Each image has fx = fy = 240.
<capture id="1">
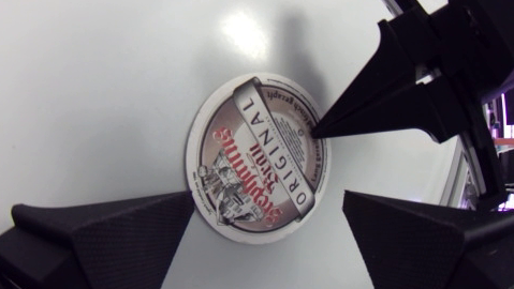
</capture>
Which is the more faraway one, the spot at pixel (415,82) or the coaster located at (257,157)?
The coaster located at (257,157)
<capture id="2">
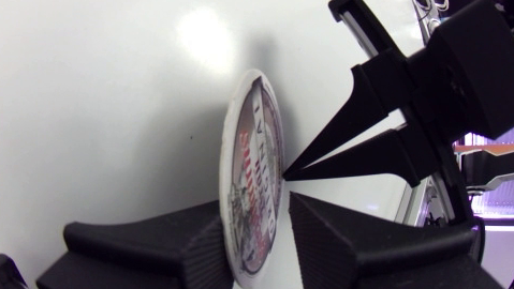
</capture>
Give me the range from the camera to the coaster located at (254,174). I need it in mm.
108mm
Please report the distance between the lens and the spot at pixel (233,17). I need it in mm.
136mm
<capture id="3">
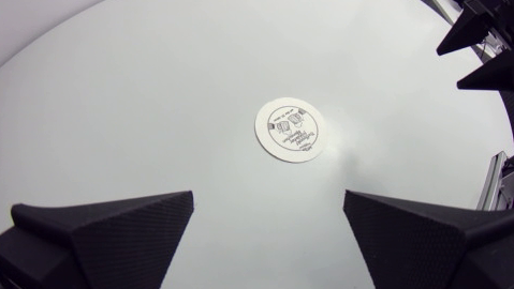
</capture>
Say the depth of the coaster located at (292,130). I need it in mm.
327mm
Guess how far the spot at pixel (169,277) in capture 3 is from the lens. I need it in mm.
226mm
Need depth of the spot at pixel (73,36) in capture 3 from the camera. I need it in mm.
378mm
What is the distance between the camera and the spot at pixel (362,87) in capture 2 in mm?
110mm
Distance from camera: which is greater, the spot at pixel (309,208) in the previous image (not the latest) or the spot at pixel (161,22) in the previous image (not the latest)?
The spot at pixel (161,22) in the previous image (not the latest)
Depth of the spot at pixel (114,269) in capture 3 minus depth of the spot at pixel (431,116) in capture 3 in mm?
-322mm
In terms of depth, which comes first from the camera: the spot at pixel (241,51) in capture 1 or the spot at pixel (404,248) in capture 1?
The spot at pixel (404,248) in capture 1
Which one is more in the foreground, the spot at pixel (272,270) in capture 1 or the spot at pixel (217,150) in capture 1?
The spot at pixel (217,150) in capture 1
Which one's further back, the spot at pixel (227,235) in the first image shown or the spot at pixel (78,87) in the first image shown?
The spot at pixel (227,235) in the first image shown
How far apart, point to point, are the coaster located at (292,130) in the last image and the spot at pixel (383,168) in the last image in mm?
144mm
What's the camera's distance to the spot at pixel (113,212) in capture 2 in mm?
93mm
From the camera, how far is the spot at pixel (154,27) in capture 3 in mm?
401mm
